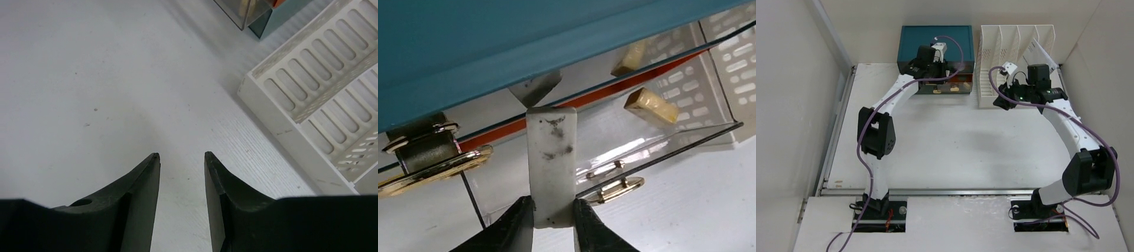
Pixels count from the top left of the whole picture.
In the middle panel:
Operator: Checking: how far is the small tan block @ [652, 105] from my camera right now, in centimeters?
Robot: About 21.8 centimeters.
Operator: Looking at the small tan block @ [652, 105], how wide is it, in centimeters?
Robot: That'd be about 1.8 centimeters.
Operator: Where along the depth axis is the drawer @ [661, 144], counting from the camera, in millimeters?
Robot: Estimated at 342 millimeters.
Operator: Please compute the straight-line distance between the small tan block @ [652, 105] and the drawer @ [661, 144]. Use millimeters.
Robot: 133 millimeters or so.
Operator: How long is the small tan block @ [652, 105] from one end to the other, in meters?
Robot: It's 0.036 meters long.
